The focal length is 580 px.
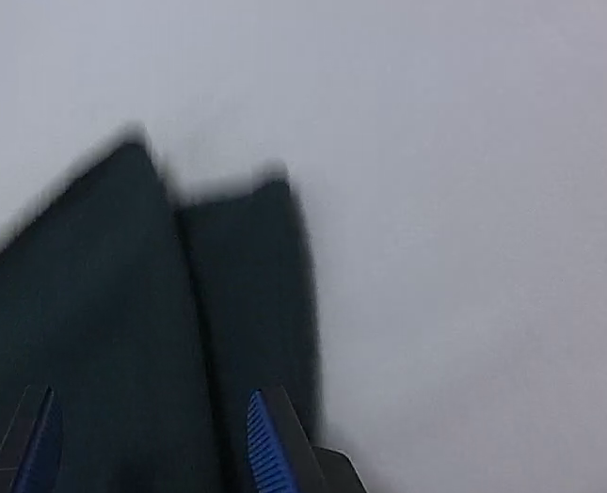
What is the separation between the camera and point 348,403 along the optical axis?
0.482ft

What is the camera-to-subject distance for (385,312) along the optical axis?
0.511 ft

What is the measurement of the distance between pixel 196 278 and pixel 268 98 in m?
0.074

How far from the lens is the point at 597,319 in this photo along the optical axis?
13.2 cm

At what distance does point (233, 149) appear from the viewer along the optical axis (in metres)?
0.208

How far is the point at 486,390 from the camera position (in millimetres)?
136

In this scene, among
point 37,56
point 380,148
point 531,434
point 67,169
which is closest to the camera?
point 531,434

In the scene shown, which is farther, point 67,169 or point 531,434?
point 67,169

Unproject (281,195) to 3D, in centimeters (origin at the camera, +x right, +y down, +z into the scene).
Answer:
(-0.7, -1.6, 18.7)

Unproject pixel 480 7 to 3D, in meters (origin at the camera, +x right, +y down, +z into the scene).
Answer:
(0.067, -0.083, 0.189)

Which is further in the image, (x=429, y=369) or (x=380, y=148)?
(x=380, y=148)

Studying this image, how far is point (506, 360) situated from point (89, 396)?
129 millimetres

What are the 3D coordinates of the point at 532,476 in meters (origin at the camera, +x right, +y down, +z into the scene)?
(0.056, 0.052, 0.122)

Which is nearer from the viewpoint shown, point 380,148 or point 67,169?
point 380,148

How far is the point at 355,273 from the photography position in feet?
0.541

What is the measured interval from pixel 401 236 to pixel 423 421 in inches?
2.06

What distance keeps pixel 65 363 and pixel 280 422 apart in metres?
0.113

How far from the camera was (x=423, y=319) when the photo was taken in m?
0.151

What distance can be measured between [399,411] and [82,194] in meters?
0.158

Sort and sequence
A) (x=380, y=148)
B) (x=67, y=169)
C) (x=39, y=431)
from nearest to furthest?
(x=39, y=431)
(x=380, y=148)
(x=67, y=169)

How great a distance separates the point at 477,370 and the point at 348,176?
73 mm

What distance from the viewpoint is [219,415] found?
0.162 m

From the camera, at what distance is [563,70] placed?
0.165 m
